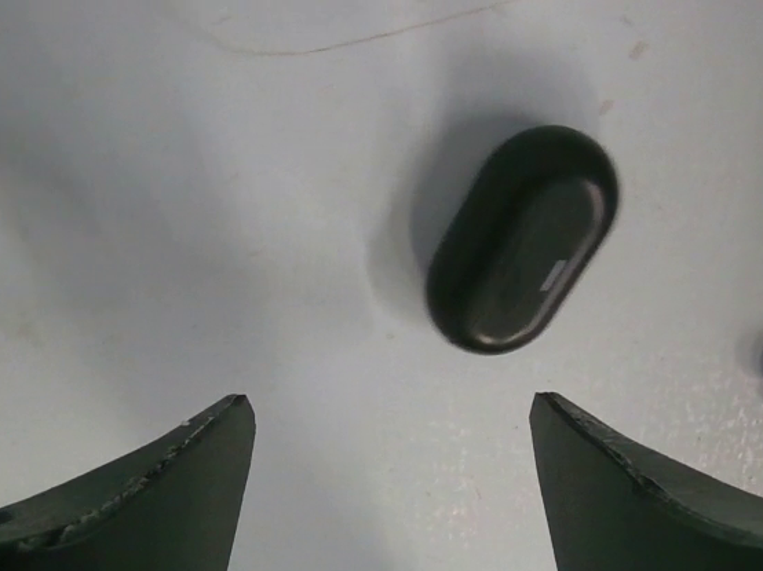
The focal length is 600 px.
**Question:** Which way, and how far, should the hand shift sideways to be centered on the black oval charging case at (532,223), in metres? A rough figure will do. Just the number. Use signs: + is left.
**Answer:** -0.04

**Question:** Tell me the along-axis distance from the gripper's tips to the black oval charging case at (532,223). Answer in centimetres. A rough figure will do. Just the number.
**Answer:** 4

